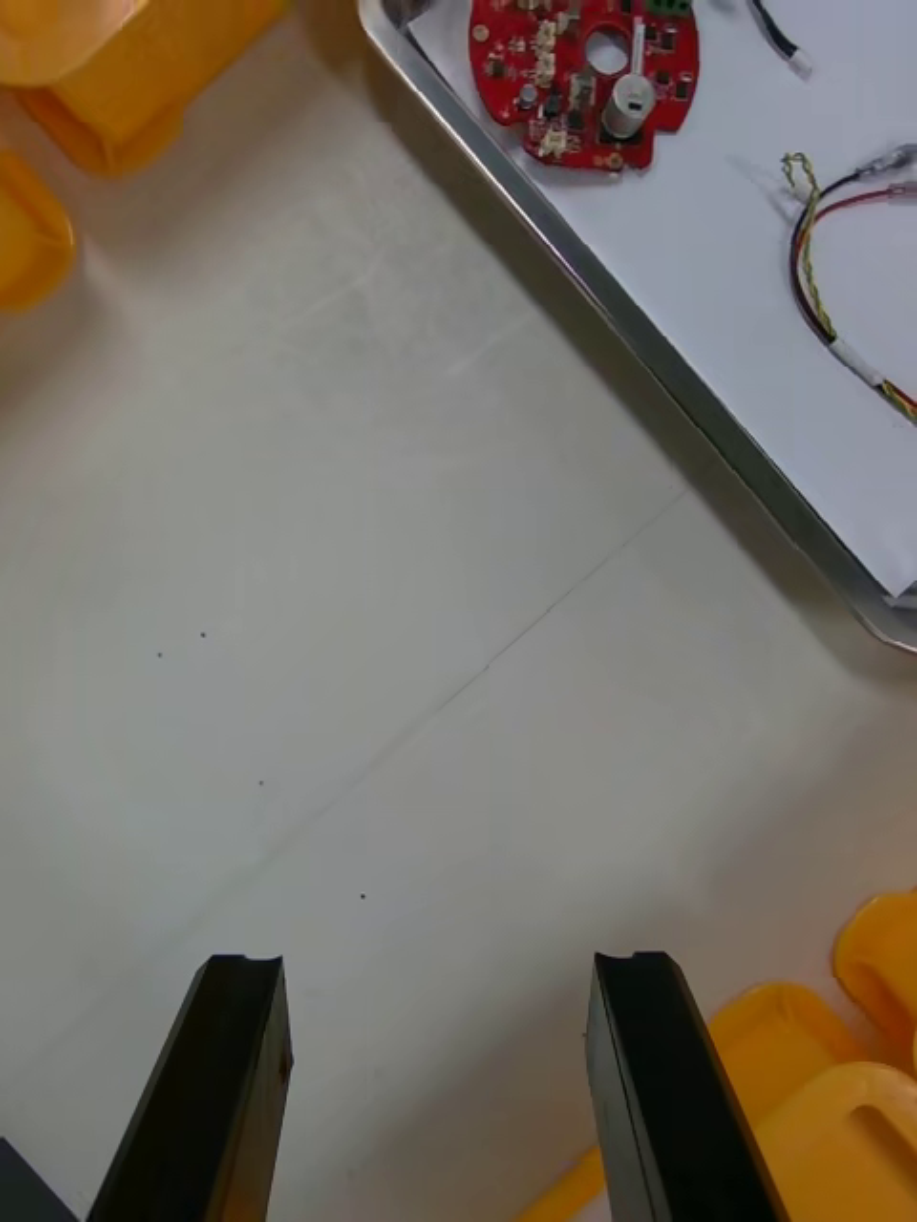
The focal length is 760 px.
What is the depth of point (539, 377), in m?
0.300
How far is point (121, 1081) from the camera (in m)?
0.311
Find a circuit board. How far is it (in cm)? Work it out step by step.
Pixel: (583, 67)
Opposite edges: (476, 87), (694, 87)
Size in pixels = 694 - 476 = 218 px
Actual size ≈ 8.5 cm
Distance = focal length × actual size / size in pixels = 760 × 8.5 / 218 = 29.6 cm
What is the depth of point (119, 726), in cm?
30.4
